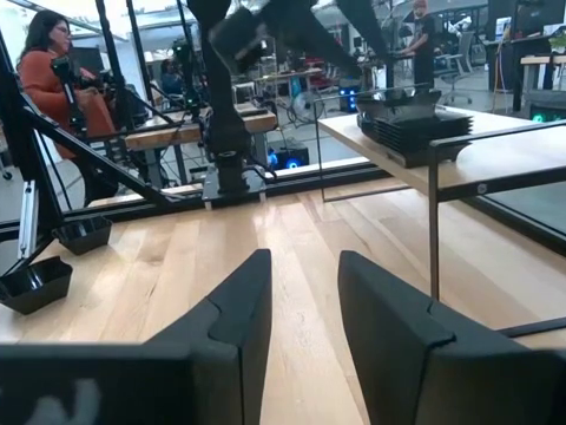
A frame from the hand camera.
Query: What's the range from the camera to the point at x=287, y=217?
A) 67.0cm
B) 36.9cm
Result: A
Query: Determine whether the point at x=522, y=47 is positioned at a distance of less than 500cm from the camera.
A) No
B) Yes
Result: B
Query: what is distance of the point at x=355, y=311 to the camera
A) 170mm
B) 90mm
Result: B
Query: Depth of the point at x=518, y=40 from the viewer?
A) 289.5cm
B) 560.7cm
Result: A
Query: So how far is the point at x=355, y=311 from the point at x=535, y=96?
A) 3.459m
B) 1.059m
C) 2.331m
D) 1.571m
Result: A
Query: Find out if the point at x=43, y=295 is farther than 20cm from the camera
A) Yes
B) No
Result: A
